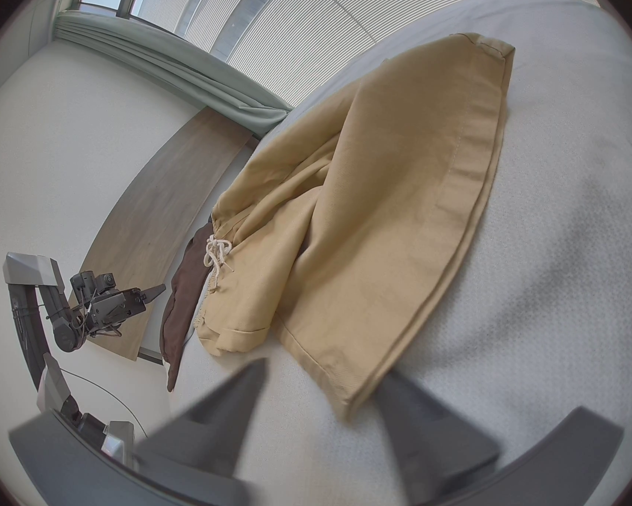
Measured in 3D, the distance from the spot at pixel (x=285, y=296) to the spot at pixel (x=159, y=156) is 47 inches.
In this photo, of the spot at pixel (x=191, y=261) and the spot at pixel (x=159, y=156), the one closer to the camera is the spot at pixel (x=191, y=261).
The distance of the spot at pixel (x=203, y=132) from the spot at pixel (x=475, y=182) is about 55 inches.
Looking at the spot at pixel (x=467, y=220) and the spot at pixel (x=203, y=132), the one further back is the spot at pixel (x=203, y=132).
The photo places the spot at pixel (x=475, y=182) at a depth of 3 inches.
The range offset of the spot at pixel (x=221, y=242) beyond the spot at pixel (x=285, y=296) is 7 inches.
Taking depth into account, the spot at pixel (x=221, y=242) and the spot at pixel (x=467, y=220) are 13 inches apart.
